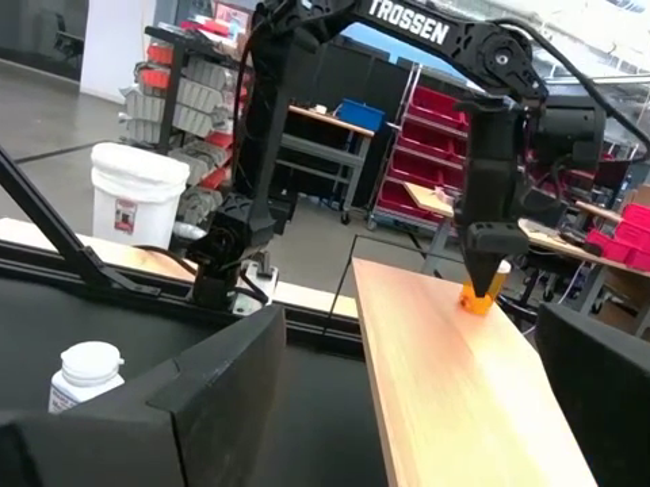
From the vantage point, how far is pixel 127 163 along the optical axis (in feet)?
7.344

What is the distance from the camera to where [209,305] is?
61.0 centimetres

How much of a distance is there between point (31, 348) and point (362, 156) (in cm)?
404.7

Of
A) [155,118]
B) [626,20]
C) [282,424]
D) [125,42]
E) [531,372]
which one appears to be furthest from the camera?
[125,42]

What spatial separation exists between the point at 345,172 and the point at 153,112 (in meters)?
2.324

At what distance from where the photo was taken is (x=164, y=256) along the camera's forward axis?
2.434ft

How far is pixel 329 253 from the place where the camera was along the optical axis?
3486mm

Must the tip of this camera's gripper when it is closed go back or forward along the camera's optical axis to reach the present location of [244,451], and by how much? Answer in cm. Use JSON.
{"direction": "back", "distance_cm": 2.5}

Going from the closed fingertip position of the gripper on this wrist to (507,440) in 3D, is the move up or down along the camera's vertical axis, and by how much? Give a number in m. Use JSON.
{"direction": "down", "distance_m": 0.122}

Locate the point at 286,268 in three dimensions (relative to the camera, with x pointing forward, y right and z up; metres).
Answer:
(3.003, -0.251, -0.169)

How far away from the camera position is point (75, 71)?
5339mm

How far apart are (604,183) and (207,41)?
3.954 meters

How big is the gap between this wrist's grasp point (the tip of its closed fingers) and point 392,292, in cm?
39.0

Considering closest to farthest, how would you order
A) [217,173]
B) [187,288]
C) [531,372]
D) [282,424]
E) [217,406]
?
1. [217,406]
2. [531,372]
3. [282,424]
4. [187,288]
5. [217,173]

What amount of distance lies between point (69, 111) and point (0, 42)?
1365 millimetres

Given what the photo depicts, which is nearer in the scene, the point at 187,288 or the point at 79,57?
the point at 187,288

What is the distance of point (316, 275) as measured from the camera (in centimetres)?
301.0

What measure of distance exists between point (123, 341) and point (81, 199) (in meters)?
2.942

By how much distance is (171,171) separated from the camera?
7.548ft

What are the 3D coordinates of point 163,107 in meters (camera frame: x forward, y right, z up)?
(2.486, -0.877, 0.746)

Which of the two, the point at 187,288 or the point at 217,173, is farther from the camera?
the point at 217,173

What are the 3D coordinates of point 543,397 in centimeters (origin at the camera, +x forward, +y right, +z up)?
(36.2, 19.1, -13.4)

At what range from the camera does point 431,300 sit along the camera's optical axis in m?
0.499

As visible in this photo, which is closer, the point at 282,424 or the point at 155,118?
the point at 282,424

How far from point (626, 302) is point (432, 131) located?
232.8 centimetres

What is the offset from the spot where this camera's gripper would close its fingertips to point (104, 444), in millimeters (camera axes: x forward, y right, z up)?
(-60, -44, -2)

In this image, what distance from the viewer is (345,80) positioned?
4.351 m
